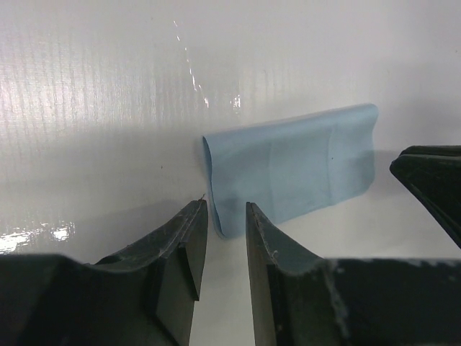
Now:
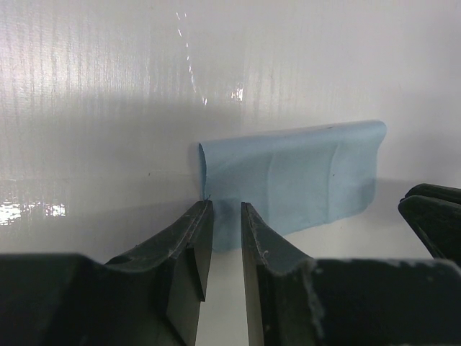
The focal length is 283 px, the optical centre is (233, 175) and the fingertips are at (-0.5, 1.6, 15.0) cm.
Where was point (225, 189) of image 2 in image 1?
[230, 177]
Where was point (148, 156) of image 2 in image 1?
[158, 152]
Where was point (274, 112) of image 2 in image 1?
[270, 102]
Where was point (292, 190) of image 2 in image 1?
[293, 175]
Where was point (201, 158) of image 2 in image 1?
[206, 150]
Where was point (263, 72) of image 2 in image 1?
[257, 67]
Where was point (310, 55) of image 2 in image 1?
[298, 49]
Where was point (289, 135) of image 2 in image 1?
[286, 123]
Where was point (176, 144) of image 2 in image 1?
[183, 139]
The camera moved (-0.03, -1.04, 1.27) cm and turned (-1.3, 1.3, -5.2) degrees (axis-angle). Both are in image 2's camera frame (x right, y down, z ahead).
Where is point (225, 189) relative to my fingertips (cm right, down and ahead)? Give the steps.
Same point in image 1: (230, 177)
Lens distortion: small
Corrected for the turn = (230, 177) rotated by (1.3, -1.3, 5.2) degrees = (224, 170)
Disparity in y = 170 - 189 = -19 px
Pixels from centre = 170 - 175 = -5 px
Depth = (focal length · move down - pixels from centre · move ahead) / disparity = (283 · (-1.04) - (-5) · 1.27) / (-19) = (-294.32 - (-6.35)) / (-19) = -287.97 / (-19) = 15.2 cm
Right of the camera = (x - centre x) · depth / focal length = (225 - 233) · 15.2 / 283 = -0.4 cm
Down from the camera = (y - centre y) · depth / focal length = (189 - 175) · 15.2 / 283 = 0.8 cm
Offset = (right, down, depth) - fingertips = (-0.4, 0.8, 15.2) - (-0.5, 1.6, 15.0) = (0.1, -0.8, 0.2) cm
Between the fingers? maybe
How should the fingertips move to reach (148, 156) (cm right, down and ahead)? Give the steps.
Same point in image 1: (158, 152)
Lens distortion: small
Corrected for the turn = (158, 152) rotated by (1.3, -1.3, 5.2) degrees = (154, 138)
Disparity in y = 138 - 156 = -18 px
Pixels from centre = 138 - 175 = -37 px
Depth = (focal length · move down - pixels from centre · move ahead) / disparity = (283 · (-1.04) - (-37) · 1.27) / (-18) = (-294.32 - (-46.99)) / (-18) = -247.33 / (-18) = 13.7 cm
Right of the camera = (x - centre x) · depth / focal length = (148 - 233) · 13.7 / 283 = -4.1 cm
Down from the camera = (y - centre y) · depth / focal length = (156 - 175) · 13.7 / 283 = -0.9 cm
Offset = (right, down, depth) - fingertips = (-4.1, -0.9, 13.7) - (-0.5, 1.6, 15.0) = (-3.6, -2.5, -1.3) cm
Between the fingers? no
